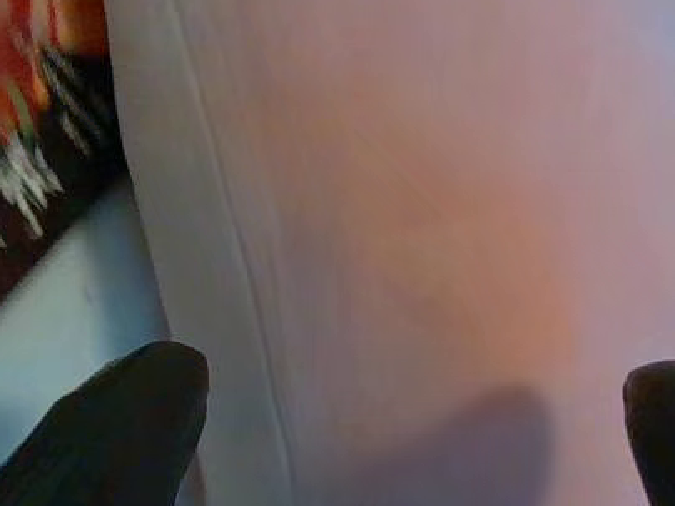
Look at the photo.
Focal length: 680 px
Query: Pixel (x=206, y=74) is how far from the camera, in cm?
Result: 14.8 centimeters
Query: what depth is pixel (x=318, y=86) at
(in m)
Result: 0.140 meters
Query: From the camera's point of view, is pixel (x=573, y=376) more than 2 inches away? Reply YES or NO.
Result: YES
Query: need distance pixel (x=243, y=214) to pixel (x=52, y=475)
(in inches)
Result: 3.3 inches
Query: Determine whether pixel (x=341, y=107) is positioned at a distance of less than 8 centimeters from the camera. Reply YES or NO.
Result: NO
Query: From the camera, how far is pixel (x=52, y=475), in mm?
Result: 66 millimeters
